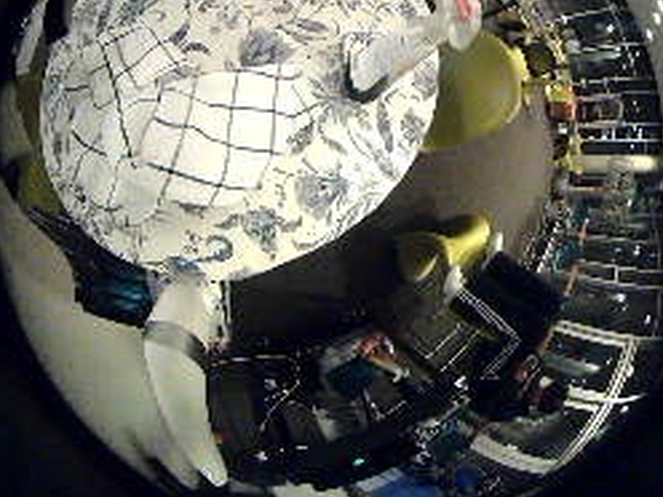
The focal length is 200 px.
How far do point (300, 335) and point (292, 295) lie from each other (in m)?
0.343

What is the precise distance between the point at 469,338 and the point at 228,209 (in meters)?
3.539

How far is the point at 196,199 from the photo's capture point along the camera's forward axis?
0.197 meters

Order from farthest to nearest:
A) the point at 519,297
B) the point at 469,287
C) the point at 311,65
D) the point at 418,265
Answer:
the point at 418,265 > the point at 469,287 > the point at 519,297 > the point at 311,65

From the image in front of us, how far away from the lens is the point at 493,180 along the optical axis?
1721 millimetres

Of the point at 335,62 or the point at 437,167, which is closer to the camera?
the point at 335,62

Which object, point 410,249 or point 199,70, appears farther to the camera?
point 410,249

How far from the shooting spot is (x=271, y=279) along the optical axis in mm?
1226

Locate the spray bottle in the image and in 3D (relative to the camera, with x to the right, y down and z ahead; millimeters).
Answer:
(415, 36), at (85, -212, 116)

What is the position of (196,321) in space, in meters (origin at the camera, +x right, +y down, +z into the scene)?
(-0.220, 0.136, 0.307)

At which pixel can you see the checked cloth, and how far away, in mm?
(204, 129), 182 mm

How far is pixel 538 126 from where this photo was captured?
1.918 meters

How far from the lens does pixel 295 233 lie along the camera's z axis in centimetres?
32.1

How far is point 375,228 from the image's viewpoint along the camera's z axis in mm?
1364

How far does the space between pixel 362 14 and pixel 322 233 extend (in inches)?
17.21

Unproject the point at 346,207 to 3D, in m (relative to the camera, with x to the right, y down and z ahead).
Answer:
(0.024, -0.069, 0.336)

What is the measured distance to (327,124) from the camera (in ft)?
0.902

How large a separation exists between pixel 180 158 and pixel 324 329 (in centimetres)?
150.2

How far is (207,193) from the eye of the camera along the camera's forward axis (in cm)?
20.2
